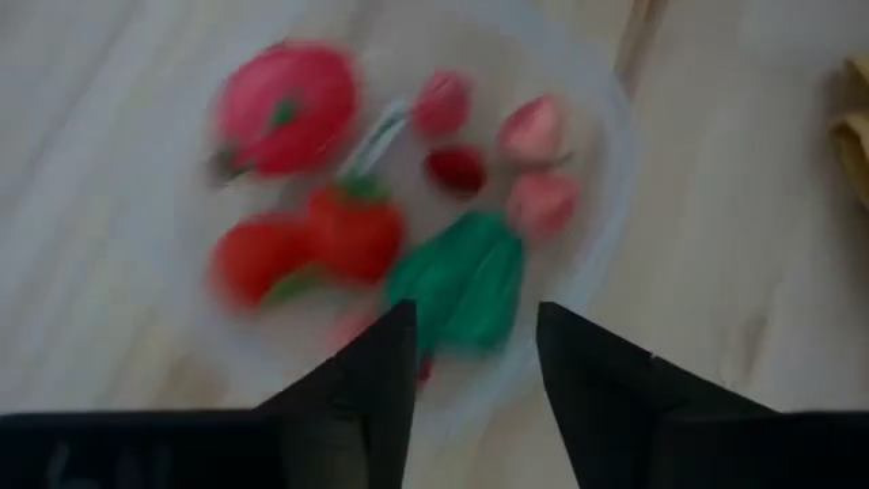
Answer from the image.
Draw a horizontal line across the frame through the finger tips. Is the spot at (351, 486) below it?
Yes.

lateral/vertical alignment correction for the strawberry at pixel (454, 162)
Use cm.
Left: 0.3 centimeters; up: 2.6 centimeters.

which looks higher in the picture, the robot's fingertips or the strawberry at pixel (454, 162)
The strawberry at pixel (454, 162).

